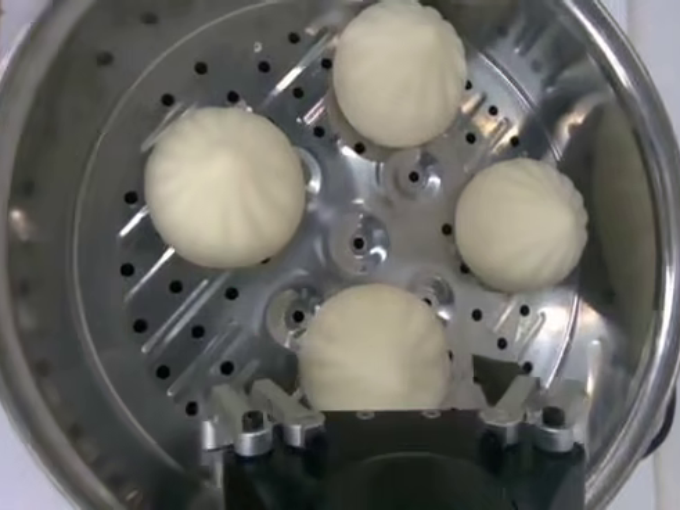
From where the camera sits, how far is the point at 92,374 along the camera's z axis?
0.205 meters

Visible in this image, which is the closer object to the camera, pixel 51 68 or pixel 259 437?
pixel 259 437

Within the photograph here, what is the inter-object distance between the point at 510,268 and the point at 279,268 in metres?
0.115

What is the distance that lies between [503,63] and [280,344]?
0.188 m

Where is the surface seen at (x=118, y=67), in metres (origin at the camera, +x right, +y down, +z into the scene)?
(-0.100, -0.085, 0.213)

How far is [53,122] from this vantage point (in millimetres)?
192

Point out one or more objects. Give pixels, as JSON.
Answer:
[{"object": "bun", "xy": [376, 349]}]

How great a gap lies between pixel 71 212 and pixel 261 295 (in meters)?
0.093

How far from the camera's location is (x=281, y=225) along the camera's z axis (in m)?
0.209

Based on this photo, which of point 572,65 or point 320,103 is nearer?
point 572,65

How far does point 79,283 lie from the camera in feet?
0.702

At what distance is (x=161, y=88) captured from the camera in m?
0.231

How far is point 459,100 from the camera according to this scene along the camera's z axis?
223mm

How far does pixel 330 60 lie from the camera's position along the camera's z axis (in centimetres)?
24.8

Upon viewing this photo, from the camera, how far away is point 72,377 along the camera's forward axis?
191mm

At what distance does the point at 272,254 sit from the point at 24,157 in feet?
0.335

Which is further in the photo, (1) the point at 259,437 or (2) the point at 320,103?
(2) the point at 320,103

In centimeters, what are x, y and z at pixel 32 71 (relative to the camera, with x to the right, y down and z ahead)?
(-11.2, -6.7, 17.3)
